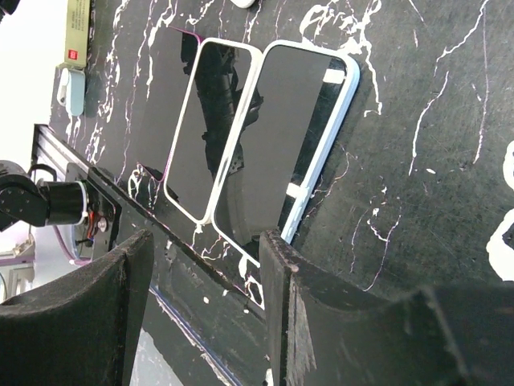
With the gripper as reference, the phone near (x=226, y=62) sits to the right.
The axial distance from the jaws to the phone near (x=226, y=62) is 18.0cm.
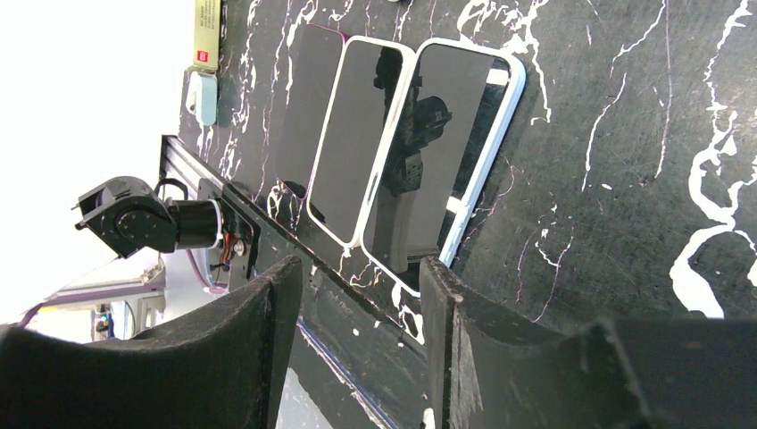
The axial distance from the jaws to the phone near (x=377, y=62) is 17.6cm.
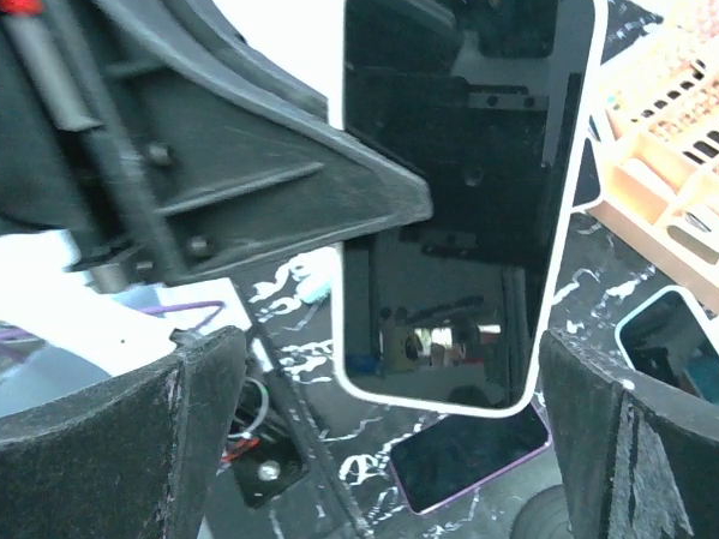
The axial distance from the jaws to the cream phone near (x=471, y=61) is 5.8cm.
